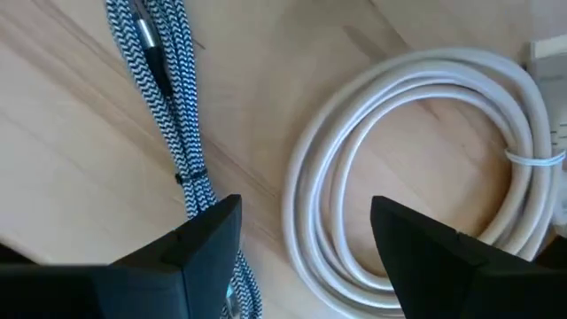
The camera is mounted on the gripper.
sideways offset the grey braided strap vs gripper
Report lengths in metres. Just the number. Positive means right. -0.052
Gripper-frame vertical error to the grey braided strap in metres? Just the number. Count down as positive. -0.034
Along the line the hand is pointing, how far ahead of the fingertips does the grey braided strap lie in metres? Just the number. 0.014
